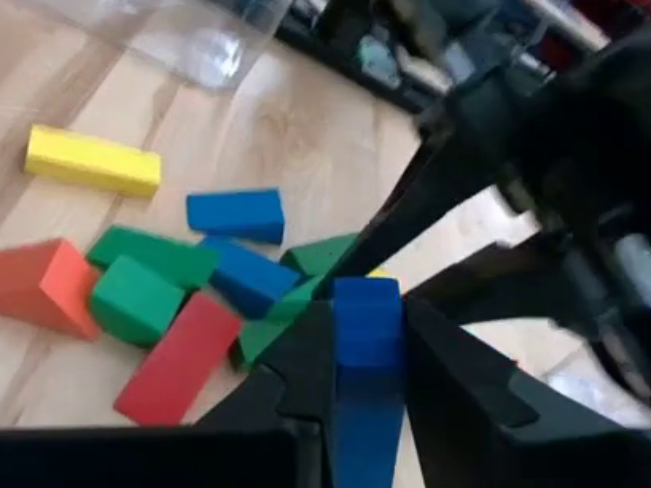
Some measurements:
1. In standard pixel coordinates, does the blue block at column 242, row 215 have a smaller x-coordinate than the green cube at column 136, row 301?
No.
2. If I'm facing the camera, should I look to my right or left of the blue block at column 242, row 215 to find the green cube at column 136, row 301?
Right.
